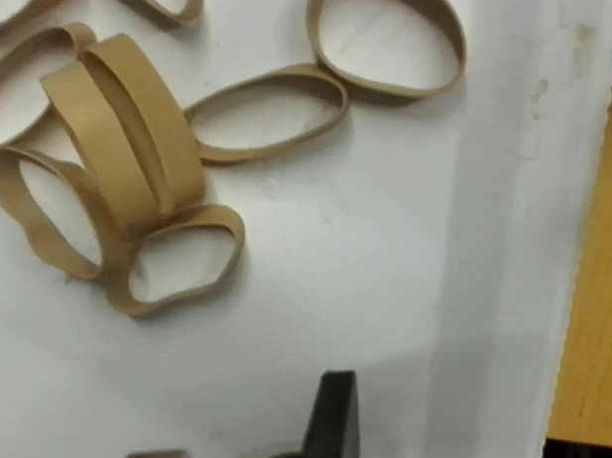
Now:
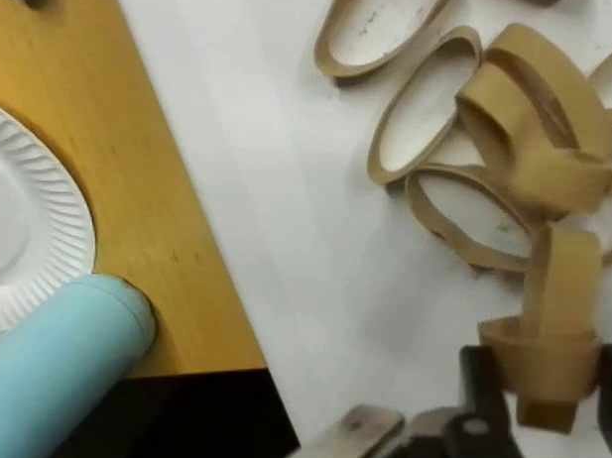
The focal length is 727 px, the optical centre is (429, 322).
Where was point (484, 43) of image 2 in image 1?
[92, 43]
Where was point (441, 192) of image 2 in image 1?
[40, 182]
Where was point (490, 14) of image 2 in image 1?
[107, 19]
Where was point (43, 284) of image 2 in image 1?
out of view
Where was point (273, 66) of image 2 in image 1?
out of view
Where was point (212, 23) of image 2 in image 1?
out of view
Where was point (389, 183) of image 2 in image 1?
out of view
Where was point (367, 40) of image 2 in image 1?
out of view
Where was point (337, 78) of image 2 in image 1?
out of view
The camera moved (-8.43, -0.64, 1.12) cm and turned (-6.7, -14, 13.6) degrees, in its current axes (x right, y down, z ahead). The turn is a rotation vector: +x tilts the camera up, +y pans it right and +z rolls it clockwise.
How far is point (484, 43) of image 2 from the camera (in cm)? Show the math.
In image 1: (92, 43)
Lens distortion: small
Corrected for the turn = (92, 43) rotated by (6.7, 14, -13.6) degrees = (217, 36)
Disparity in x = 217 - 484 = -267 px
Pixels from centre = 217 - 429 = -212 px
Depth = (focal length × move right - pixels from centre × move ahead) / disparity = (727 × (-8.43) - (-212) × 1.12) / (-267) = (-6128.61 - (-237.44)) / (-267) = -5891.17 / (-267) = 22.1 cm
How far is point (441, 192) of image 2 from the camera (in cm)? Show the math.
In image 1: (40, 182)
Lens distortion: small
Corrected for the turn = (40, 182) rotated by (6.7, 14, -13.6) degrees = (210, 179)
Disparity in x = 210 - 441 = -231 px
Pixels from centre = 210 - 429 = -219 px
Depth = (focal length × move right - pixels from centre × move ahead) / disparity = (727 × (-8.43) - (-219) × 1.12) / (-231) = (-6128.61 - (-245.28)) / (-231) = -5883.33 / (-231) = 25.5 cm
